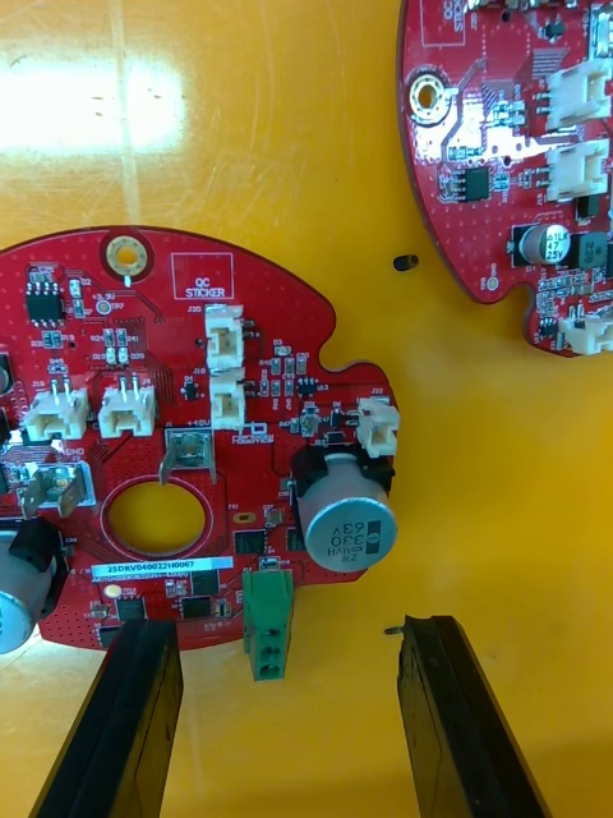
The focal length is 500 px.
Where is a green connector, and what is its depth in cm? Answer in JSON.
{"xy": [268, 603], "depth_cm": 10.2}
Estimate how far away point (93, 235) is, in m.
0.075
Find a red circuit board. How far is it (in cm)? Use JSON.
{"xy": [284, 327], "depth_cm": 8.5}
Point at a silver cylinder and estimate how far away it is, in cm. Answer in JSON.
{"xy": [345, 520], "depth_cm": 8.2}
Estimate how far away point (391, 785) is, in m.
0.135
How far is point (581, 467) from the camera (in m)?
0.115
